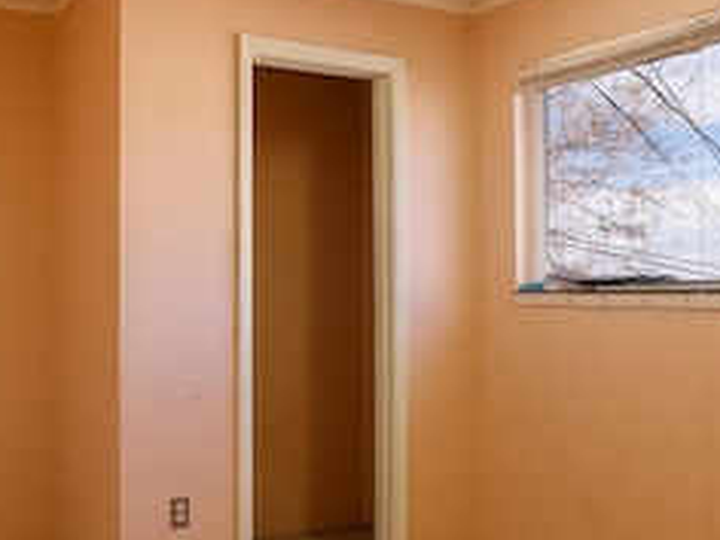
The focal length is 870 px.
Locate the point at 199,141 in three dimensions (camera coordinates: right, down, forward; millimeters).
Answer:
(-638, -492, 3343)

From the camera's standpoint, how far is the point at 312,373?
4.72 meters

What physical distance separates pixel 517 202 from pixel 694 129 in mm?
748

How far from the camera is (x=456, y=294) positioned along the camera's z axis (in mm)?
4035

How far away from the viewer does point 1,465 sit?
3616mm

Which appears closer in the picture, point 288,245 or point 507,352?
point 507,352

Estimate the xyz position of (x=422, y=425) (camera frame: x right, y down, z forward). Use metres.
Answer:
(0.25, 0.70, 3.92)

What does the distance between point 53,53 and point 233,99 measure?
40.4 inches

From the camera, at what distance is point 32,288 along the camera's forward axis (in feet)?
12.3

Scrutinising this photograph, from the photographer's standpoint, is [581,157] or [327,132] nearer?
[581,157]

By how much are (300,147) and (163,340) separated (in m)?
1.81

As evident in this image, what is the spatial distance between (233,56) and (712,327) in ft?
6.52

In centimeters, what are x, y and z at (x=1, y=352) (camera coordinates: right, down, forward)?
(-161, 37, 365)

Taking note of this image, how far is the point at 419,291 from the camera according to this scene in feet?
12.8

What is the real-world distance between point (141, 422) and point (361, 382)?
190cm

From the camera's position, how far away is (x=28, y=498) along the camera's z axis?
12.1 feet

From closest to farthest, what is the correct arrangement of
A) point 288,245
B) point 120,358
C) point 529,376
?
point 120,358
point 529,376
point 288,245

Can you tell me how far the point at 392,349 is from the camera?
3820mm

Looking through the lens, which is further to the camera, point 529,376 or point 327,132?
point 327,132

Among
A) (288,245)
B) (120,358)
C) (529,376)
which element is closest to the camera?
(120,358)

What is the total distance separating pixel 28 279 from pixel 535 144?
2302mm

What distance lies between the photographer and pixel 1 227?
12.1ft

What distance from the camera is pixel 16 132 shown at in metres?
3.74
